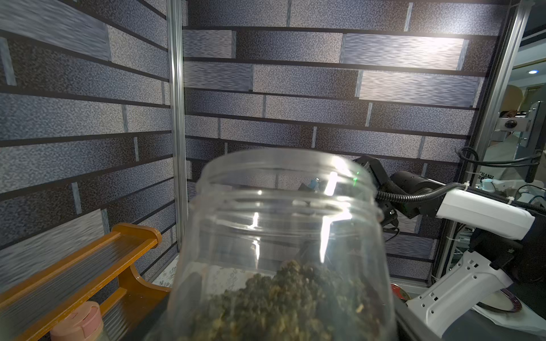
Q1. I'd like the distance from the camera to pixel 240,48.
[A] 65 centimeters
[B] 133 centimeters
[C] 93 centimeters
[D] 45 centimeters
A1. [A] 65 centimeters

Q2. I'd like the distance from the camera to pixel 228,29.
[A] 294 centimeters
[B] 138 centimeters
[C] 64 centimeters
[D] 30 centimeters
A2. [C] 64 centimeters

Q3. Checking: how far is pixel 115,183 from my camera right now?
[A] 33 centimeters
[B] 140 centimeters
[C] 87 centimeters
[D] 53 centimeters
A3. [D] 53 centimeters

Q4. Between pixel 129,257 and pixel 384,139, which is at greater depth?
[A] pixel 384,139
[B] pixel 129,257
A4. [A] pixel 384,139

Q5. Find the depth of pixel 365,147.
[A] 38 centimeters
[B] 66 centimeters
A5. [B] 66 centimeters

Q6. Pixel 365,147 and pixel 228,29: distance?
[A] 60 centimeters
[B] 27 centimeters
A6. [A] 60 centimeters

